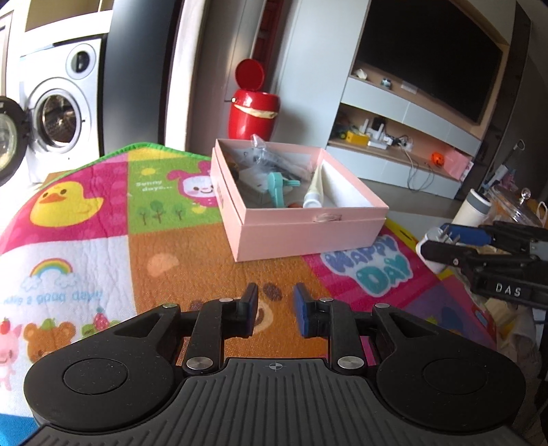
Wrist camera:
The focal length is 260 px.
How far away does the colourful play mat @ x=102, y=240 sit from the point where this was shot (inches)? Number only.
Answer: 9.9
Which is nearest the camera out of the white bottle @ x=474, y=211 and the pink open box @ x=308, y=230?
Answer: pink open box
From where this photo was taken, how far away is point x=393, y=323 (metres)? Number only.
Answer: 0.079
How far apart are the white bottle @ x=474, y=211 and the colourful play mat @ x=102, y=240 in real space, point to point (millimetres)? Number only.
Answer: 663
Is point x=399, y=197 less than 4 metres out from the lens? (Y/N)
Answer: Y
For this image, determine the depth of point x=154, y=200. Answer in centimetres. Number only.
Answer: 33.1
